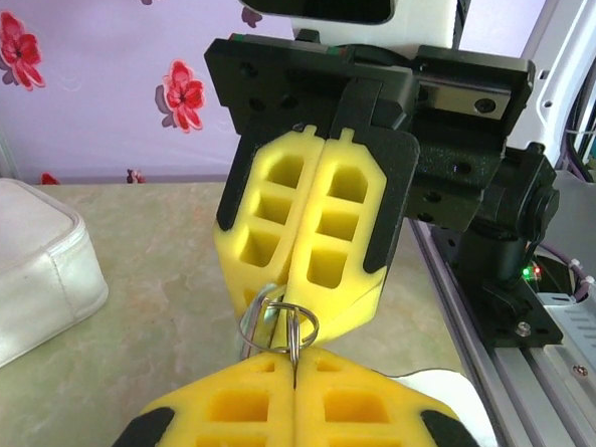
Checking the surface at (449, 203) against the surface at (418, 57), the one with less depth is the surface at (418, 57).
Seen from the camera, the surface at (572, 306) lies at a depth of 396 mm.
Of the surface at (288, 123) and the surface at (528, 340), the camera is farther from the surface at (528, 340).
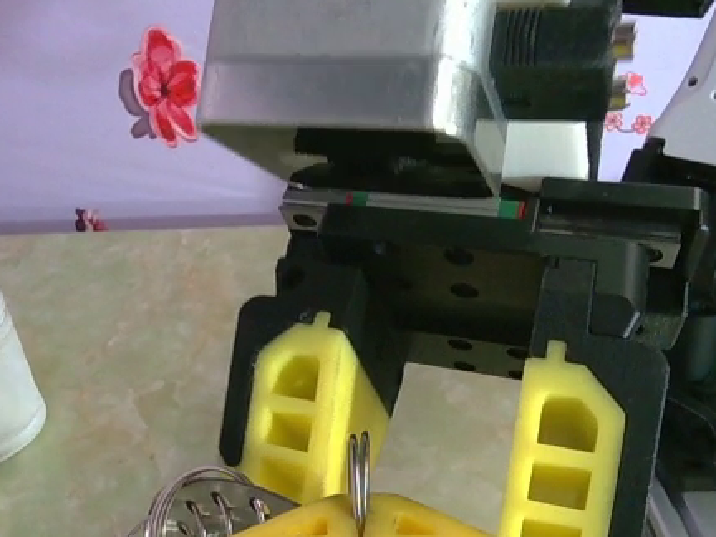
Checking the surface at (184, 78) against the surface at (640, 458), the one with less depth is the surface at (640, 458).
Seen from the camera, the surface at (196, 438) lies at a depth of 406 mm.
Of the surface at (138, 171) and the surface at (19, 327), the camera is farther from the surface at (138, 171).
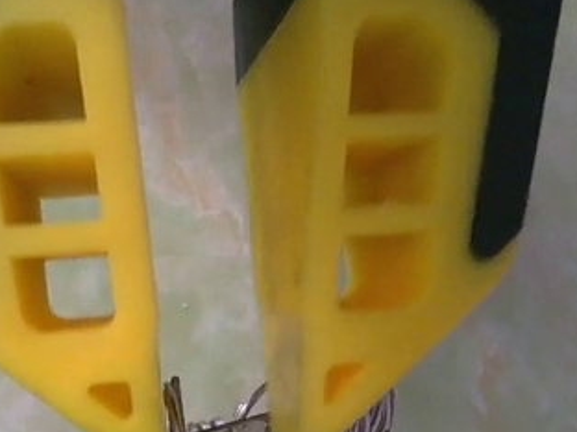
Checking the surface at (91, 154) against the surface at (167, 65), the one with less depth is the surface at (91, 154).
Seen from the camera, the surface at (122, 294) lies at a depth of 78 mm.
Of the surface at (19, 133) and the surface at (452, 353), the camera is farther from the surface at (452, 353).
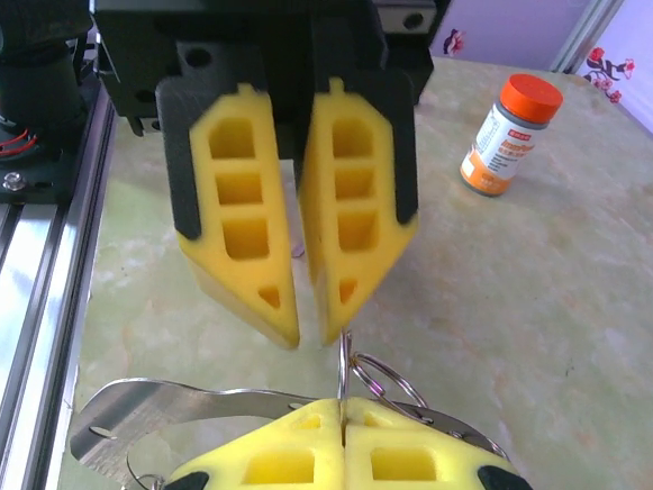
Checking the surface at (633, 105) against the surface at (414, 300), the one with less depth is the surface at (414, 300).
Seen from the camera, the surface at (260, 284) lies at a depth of 105 mm.
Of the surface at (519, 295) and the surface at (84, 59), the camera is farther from the surface at (84, 59).
